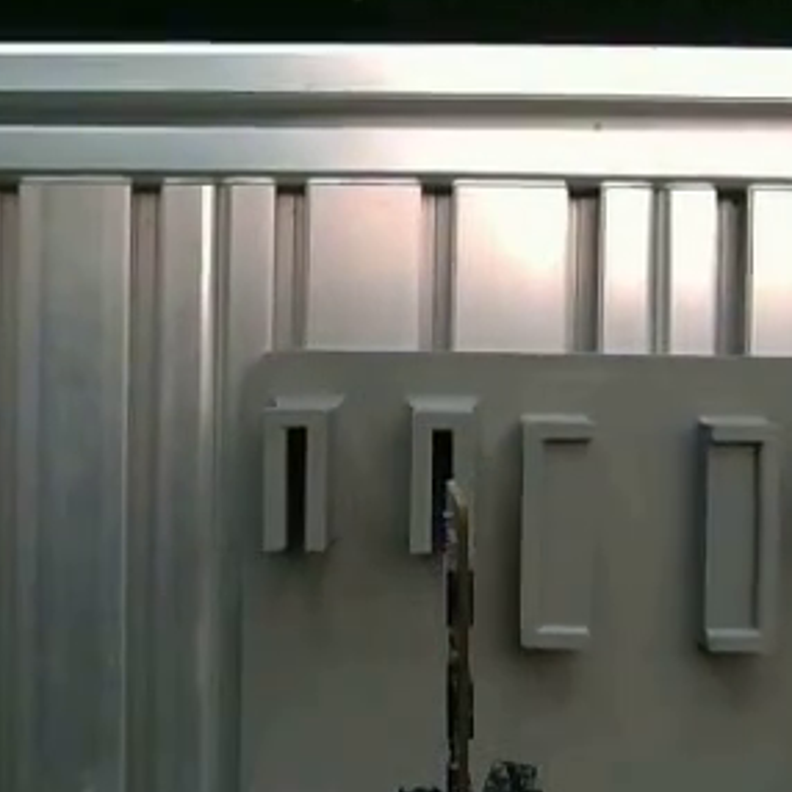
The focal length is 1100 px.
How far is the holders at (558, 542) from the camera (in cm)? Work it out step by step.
Real size ≈ 5.9 cm
Edges: (558, 416), (558, 649)
Size in the image = 649 − 416 = 233 px
Depth = focal length × real size ÷ size in the image = 1100 × 5.9 ÷ 233 = 27.9 cm
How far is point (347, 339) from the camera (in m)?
0.297
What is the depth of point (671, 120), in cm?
29.6
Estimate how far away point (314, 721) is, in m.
0.293
